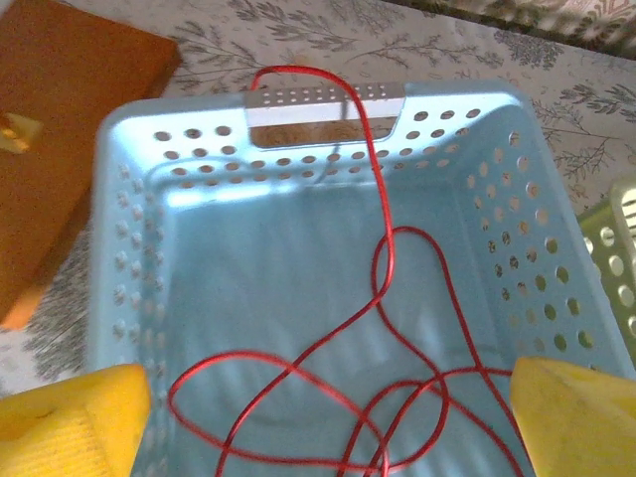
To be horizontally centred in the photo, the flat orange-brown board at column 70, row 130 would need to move right.
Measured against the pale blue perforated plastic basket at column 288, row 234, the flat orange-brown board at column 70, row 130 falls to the left in the image.
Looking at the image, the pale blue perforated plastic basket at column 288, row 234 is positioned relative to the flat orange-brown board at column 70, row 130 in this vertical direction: down.
